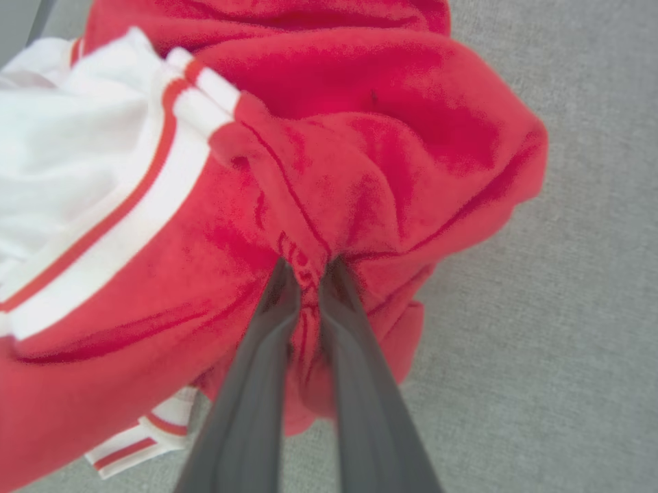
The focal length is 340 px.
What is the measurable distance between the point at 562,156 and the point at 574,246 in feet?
0.125

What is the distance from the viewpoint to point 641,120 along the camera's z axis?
0.139m

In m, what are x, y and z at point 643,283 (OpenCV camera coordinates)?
(0.128, 0.015, 0.134)

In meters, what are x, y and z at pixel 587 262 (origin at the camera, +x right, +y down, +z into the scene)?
(0.105, 0.007, 0.136)

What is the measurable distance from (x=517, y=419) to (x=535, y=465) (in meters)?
0.020

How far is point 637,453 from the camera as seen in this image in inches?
5.19

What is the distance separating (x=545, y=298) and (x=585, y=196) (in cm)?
4.6

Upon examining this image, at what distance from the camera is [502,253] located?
0.453 ft

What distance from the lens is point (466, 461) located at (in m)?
0.136

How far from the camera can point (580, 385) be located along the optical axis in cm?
13.4

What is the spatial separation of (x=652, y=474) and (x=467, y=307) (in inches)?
4.02

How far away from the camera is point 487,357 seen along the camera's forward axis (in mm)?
137

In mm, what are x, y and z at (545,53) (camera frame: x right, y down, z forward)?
(96, -86, 144)

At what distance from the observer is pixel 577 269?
136 millimetres

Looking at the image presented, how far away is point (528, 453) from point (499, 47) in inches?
6.81

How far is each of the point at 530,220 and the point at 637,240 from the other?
0.148ft

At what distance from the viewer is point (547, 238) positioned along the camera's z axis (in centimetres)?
13.7

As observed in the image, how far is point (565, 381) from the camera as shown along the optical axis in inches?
5.29
